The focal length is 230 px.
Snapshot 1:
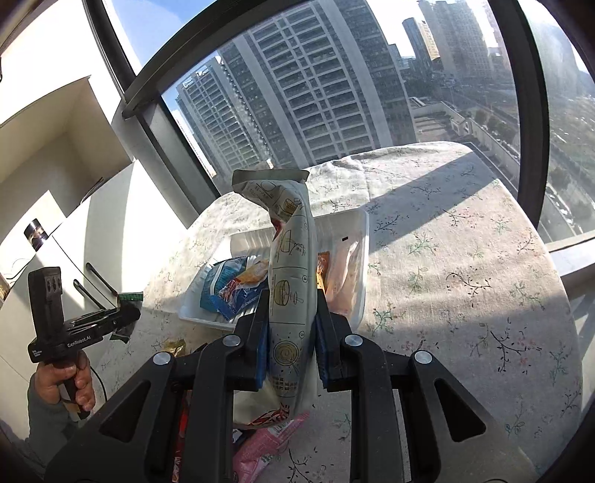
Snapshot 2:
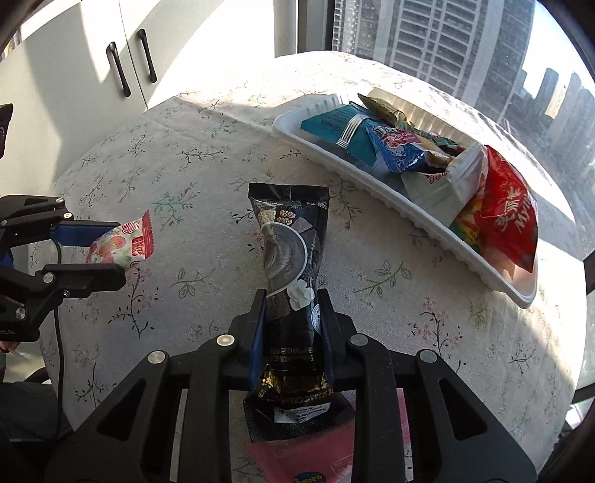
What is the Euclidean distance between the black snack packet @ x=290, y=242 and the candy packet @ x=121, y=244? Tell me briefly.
Best guess: 4.0 inches.
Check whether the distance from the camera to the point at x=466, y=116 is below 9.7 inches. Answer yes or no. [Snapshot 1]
no
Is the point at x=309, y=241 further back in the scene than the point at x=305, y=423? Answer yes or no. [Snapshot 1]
no
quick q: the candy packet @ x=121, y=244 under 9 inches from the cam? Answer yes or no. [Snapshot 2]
yes
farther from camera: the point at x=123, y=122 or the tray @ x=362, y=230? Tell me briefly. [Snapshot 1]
The point at x=123, y=122 sits farther back.
